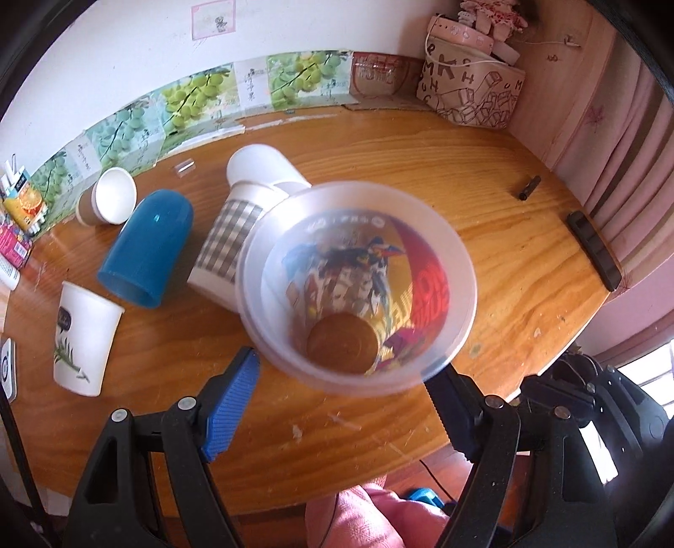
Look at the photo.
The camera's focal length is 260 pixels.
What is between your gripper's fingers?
A translucent plastic cup with a colourful print
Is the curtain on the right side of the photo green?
No, the curtain on the right is pink.
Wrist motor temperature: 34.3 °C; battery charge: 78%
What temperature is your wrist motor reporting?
My wrist motor is reporting 34.3 °C.
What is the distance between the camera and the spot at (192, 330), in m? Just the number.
0.186
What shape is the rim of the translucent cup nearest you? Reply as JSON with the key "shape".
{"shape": "round"}
